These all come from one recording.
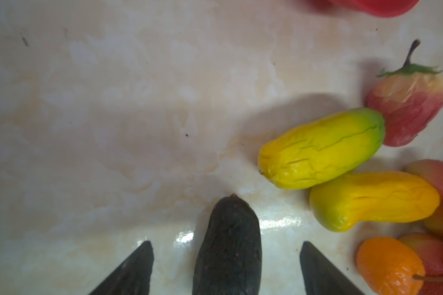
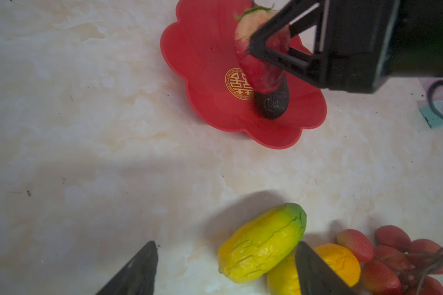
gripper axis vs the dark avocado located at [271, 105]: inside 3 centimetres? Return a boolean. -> false
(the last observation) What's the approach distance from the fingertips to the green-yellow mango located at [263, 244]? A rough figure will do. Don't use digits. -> five centimetres
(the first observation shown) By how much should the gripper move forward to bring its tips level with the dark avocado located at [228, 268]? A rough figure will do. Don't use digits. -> one centimetre
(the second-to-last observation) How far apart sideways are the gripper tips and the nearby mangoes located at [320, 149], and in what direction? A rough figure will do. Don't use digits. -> seven centimetres to the right
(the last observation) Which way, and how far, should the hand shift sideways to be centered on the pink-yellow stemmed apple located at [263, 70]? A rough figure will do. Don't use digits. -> four centimetres to the right
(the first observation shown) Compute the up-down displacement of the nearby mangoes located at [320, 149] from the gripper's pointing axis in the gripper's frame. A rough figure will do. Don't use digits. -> three centimetres up
